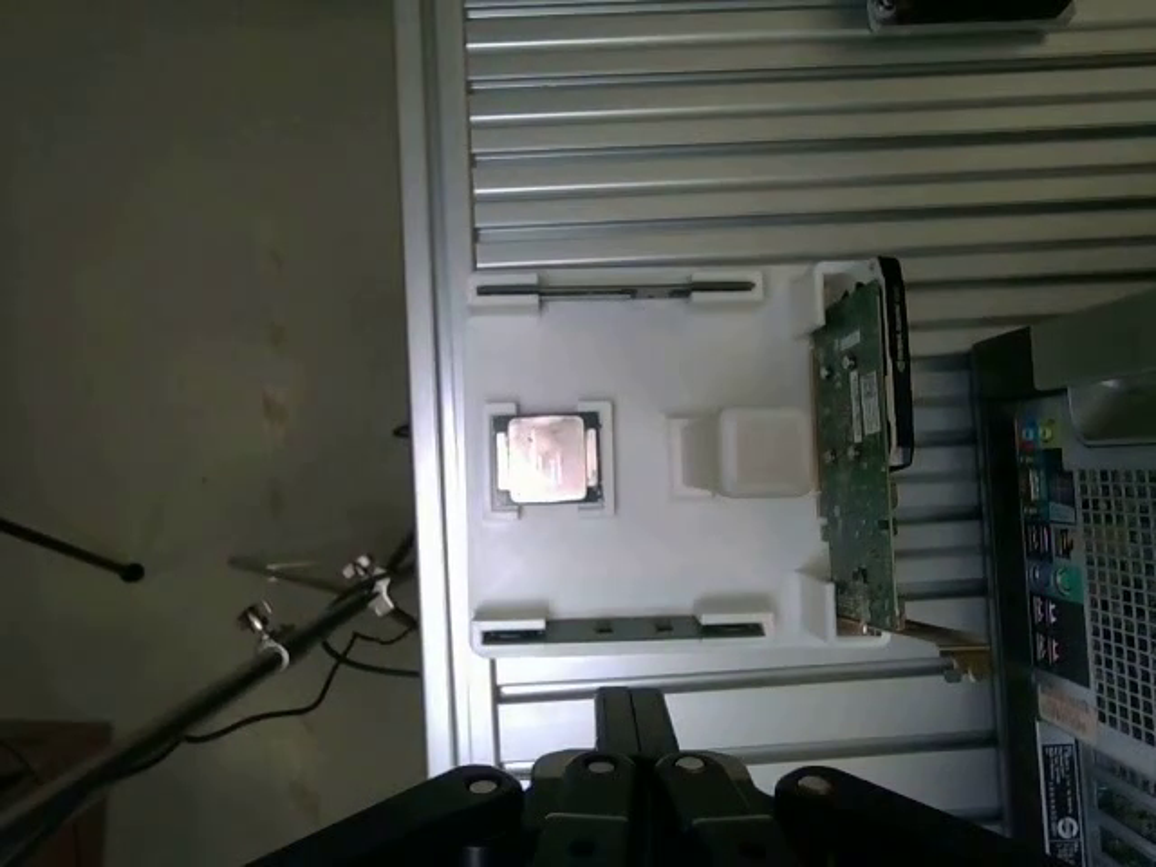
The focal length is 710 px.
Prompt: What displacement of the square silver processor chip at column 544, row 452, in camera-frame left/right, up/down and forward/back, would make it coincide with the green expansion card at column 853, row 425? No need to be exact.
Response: Right 14 centimetres; up 1 centimetre; back 3 centimetres

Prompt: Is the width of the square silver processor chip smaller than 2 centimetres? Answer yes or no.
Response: No

